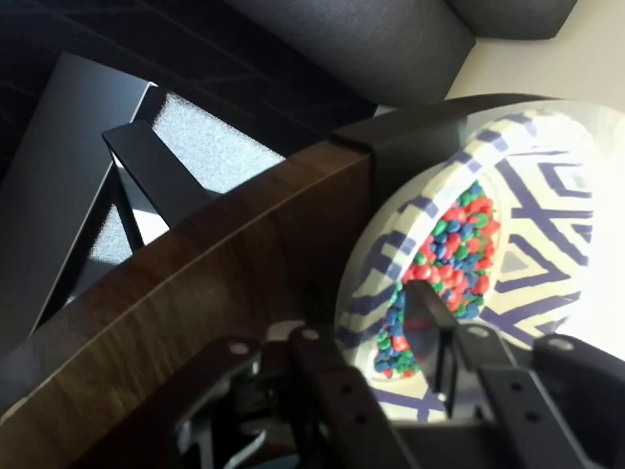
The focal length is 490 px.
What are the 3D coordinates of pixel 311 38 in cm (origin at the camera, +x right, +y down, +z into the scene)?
(-0.2, -42.2, 105.6)

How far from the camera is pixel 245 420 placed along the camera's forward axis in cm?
11.4

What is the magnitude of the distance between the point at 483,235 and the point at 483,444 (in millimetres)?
144

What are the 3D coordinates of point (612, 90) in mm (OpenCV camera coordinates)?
(565, -273, 962)

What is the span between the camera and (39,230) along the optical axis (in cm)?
71.1

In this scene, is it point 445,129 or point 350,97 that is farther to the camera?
point 350,97

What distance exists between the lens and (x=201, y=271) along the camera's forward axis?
0.155 metres

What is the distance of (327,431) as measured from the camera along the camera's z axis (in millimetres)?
90

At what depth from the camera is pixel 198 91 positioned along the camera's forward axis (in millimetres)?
1191

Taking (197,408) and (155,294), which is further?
(155,294)

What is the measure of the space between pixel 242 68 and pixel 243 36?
7.7 cm

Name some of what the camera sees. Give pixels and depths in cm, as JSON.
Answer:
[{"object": "bowl", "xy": [543, 218], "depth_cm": 22.9}]

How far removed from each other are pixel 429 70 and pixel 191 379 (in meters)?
1.213

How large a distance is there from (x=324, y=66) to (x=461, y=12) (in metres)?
0.327

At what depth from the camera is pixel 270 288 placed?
0.581ft

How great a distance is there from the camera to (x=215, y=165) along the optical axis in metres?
0.641

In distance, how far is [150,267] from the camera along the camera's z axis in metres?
0.155

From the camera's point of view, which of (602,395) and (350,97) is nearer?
(602,395)
